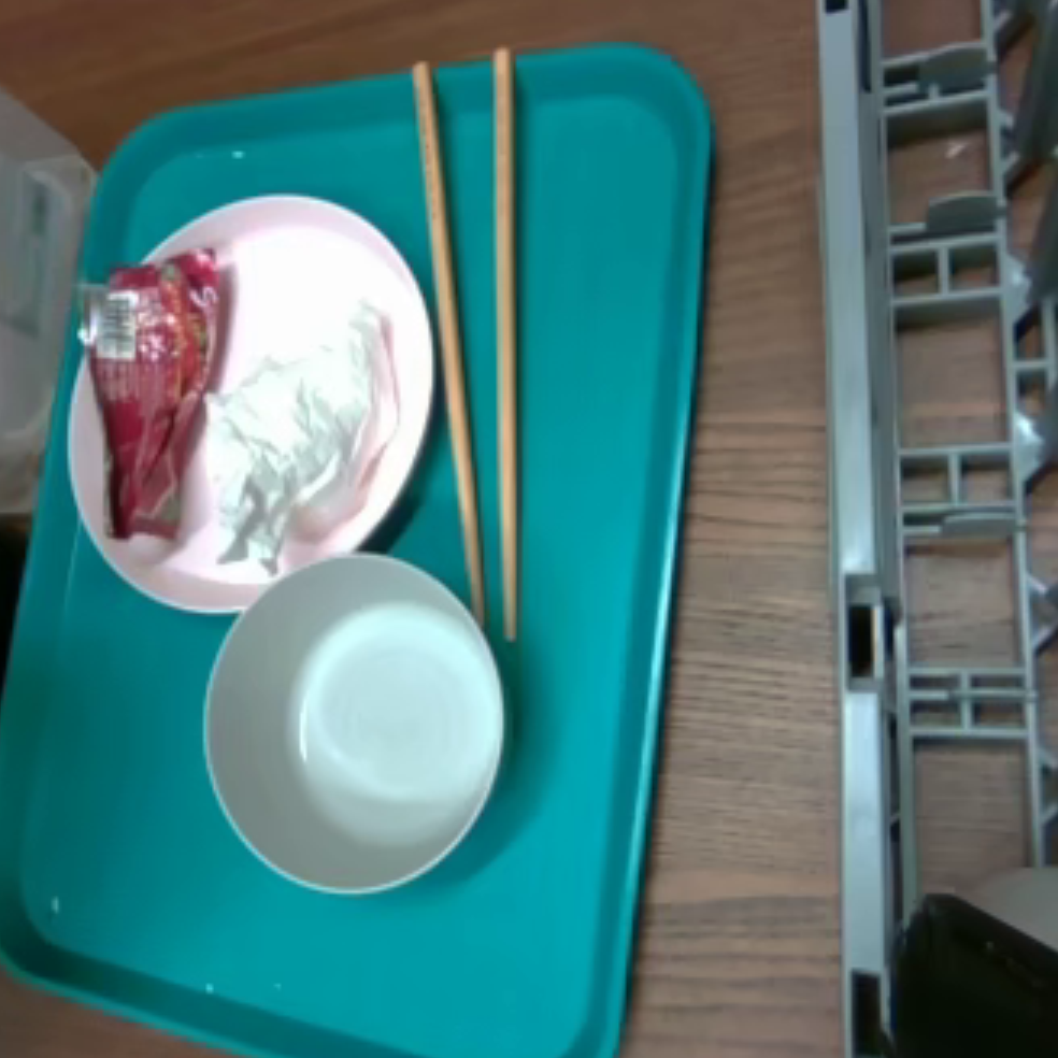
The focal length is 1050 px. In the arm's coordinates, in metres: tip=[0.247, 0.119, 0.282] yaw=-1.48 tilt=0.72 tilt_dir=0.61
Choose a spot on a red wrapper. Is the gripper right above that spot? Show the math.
Red wrapper: at (149, 327)
Going straight down, the gripper lands at: (752, 813)
Offset right in the picture ≈ -0.250 m
Offset up in the picture ≈ 0.212 m
Picture right, in the arm's axes = (cos(yaw), sin(yaw)) = (cos(-1.48), sin(-1.48)) = (0.091, -0.996)
Picture up, in the arm's axes = (-sin(yaw), cos(yaw)) = (0.996, 0.091)
Move = offset right × picture right + offset up × picture up = -0.250 × (0.091, -0.996) + 0.212 × (0.996, 0.091) = (0.188, 0.268) m
Target = tip + move = (0.247, 0.119) + (0.188, 0.268) = (0.435, 0.387) m
Length of the move = √(0.188² + 0.268²) = 0.327 m
Lined up (within 0.02 m)? 0.327 ≥ 0.02, so no
